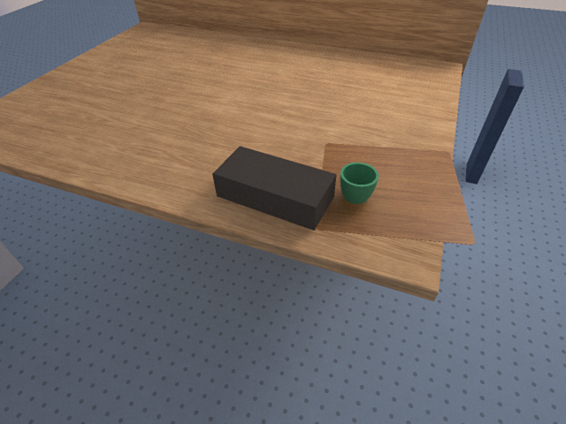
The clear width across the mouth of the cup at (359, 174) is 2.4 inches.
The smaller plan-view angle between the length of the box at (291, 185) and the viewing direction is 62°.
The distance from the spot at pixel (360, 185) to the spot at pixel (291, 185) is 4.9 inches.
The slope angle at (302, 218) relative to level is 90°.
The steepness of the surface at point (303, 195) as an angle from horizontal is 0°.
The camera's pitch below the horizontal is 46°.
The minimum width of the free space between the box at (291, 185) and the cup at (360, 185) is 0.3 inches.
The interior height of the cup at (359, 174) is 1.9 inches.
